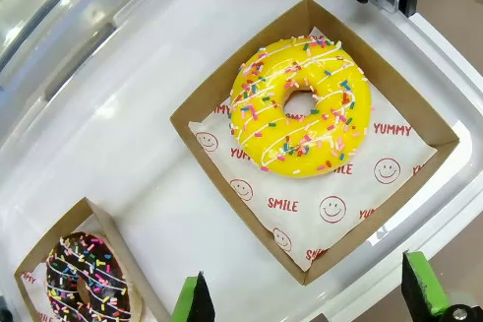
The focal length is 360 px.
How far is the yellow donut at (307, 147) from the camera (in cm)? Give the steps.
Physical span ≈ 9.0 cm
Edges: (300, 36), (300, 176)
Apparent span = 176 - 36 = 140 px
Depth = focal length · physical span / apparent span = 360 · 9.0 / 140 = 23.1 cm
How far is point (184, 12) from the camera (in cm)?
27.9
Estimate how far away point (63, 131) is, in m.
0.283
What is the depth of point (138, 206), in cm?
25.8
